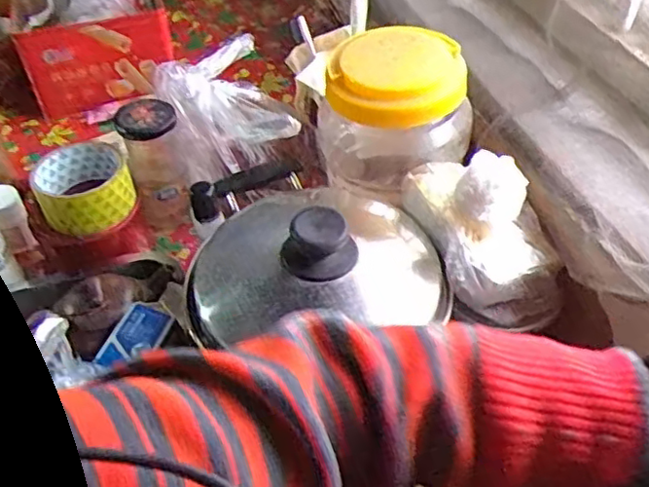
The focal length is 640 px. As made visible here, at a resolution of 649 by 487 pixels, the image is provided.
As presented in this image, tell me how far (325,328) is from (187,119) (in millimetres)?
443

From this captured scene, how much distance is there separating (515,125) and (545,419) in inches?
13.86

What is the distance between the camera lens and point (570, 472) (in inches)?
11.09

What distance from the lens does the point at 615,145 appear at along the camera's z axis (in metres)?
0.53

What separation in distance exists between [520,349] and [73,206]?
44.8 cm

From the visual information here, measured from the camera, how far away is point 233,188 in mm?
627

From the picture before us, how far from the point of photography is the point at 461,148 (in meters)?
0.57

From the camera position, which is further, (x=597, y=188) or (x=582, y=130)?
(x=582, y=130)

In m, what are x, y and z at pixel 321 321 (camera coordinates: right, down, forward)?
(-0.001, 0.037, 0.302)

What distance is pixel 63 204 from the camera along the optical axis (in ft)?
1.97

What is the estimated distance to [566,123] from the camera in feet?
1.83

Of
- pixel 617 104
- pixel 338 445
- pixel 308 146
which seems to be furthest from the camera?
pixel 308 146

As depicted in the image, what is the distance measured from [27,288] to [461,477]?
48.9 cm

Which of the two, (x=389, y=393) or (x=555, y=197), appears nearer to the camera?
(x=389, y=393)

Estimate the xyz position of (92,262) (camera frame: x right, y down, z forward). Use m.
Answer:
(-0.232, 0.019, 0.643)

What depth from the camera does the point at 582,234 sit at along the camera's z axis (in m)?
0.48

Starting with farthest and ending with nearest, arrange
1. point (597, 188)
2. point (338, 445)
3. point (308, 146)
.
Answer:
point (308, 146)
point (597, 188)
point (338, 445)

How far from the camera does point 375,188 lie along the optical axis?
1.908ft

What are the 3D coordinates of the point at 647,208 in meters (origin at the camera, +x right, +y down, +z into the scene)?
(0.235, -0.025, 0.468)

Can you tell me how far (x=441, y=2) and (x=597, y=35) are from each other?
0.21 meters

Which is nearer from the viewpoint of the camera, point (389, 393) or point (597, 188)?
point (389, 393)

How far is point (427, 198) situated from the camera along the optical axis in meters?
0.52

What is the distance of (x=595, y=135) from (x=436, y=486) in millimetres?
372
